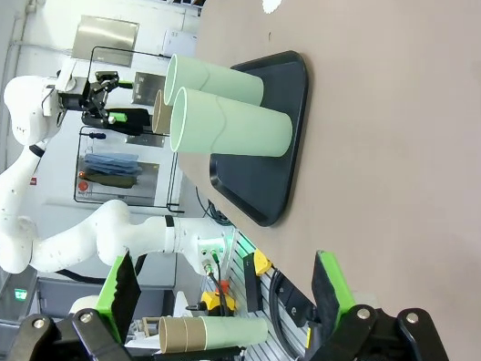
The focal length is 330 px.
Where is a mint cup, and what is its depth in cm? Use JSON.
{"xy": [189, 73], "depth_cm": 48.9}
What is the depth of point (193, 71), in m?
0.492
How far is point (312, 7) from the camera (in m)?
0.427
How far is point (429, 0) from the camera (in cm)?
23.4
